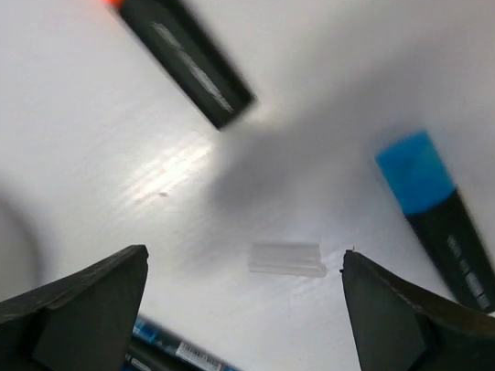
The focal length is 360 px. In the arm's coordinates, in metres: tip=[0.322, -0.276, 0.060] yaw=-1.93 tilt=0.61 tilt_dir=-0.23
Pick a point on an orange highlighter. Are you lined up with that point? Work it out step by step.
Orange highlighter: at (160, 20)
Going straight down, the gripper lands at: (255, 221)
Gap right in the picture ≈ -0.039 m
Gap up in the picture ≈ 0.096 m
Picture right, in the arm's axes = (cos(yaw), sin(yaw)) = (cos(-1.93), sin(-1.93)) = (-0.352, -0.936)
Picture up, in the arm's axes = (-sin(yaw), cos(yaw)) = (0.936, -0.352)
Move = gap right · picture right + gap up · picture up = -0.039 · (-0.352, -0.936) + 0.096 · (0.936, -0.352) = (0.104, 0.003) m
Goal = tip + move = (0.322, -0.276) + (0.104, 0.003) = (0.426, -0.273) m
Length of the move = √(0.104² + 0.003²) = 0.104 m
Lined up (within 0.02 m)? 0.104 ≥ 0.02, so no
